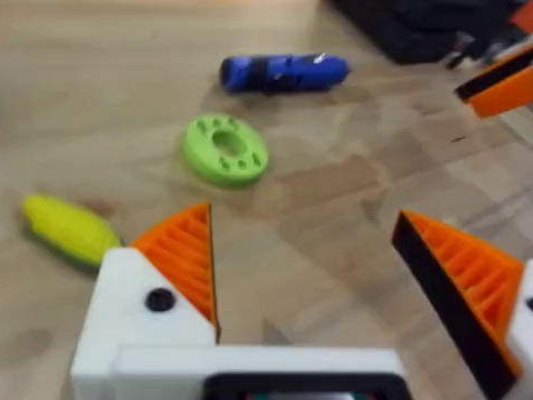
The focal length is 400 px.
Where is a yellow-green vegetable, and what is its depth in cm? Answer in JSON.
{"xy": [69, 229], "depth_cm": 28.2}
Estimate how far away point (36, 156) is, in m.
0.343
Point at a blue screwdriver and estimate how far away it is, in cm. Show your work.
Location: (283, 72)
Edges: (284, 54), (285, 92)
Size in pixels = sqrt((285 - 284)^2 + (92 - 54)^2) = 38 px
Real size ≈ 4.9 cm
Depth = focal length * real size / size in pixels = 400 * 4.9 / 38 = 51.6 cm
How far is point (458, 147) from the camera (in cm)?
62.8
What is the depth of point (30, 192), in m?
0.320
